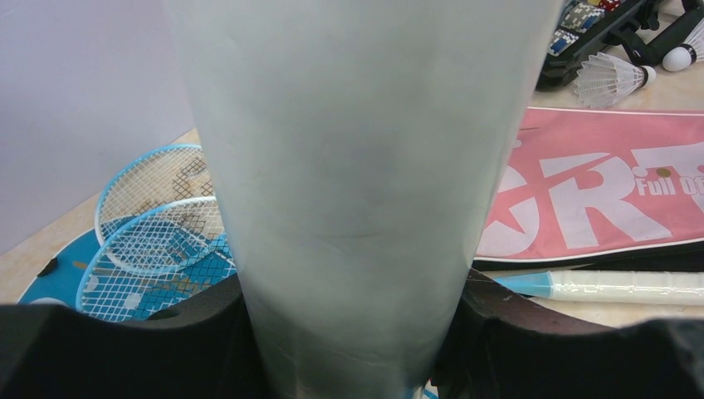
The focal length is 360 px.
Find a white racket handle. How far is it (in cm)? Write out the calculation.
Location: (627, 287)
Edges: (625, 301), (626, 272)
Size in pixels = sqrt((626 - 625)^2 + (301 - 272)^2) = 29 px
Physical size ≈ 2.5 cm
Depth = focal length * physical size / size in pixels = 360 * 2.5 / 29 = 31.0 cm
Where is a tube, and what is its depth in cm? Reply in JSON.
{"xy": [360, 96], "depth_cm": 4.8}
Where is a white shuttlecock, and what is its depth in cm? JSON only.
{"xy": [609, 78], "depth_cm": 39.9}
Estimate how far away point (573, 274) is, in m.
0.311
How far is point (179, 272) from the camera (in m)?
0.407
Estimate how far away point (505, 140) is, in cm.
6.0
